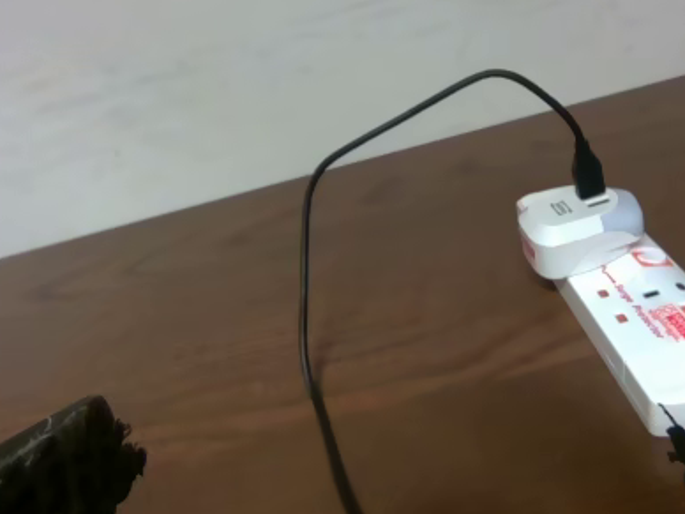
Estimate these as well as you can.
* **the white wall located at (274, 39) distance from viewpoint:** 55.0 cm
* **nearer of the spot at (479, 393) and the spot at (481, 318):** the spot at (479, 393)
* **closest between the spot at (562, 401) and the spot at (512, 513):** the spot at (512, 513)
* **distance from camera to the spot at (534, 120):** 58.6 cm
* **nearer of the spot at (648, 444) and the spot at (613, 226):** the spot at (648, 444)
